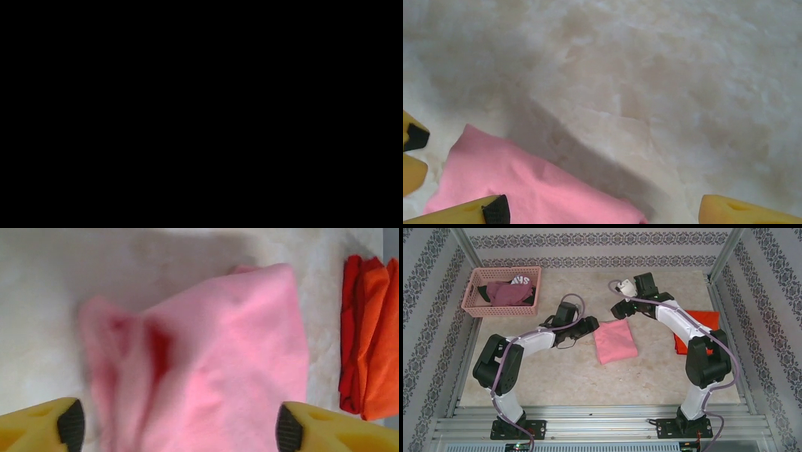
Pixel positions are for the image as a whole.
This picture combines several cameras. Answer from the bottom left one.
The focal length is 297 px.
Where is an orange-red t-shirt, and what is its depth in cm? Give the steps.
Location: (386, 338)
Edges: (380, 418), (384, 265)
Size in the image = sqrt((384 - 380)^2 + (418 - 265)^2) = 153 px
Real size: about 19.6 cm
Depth = focal length * real size / size in the image = 297 * 19.6 / 153 = 38.0 cm
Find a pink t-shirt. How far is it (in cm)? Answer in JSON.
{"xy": [229, 364], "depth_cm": 16.7}
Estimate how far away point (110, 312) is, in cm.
16.4
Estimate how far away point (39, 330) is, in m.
0.14
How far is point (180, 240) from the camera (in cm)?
20.2
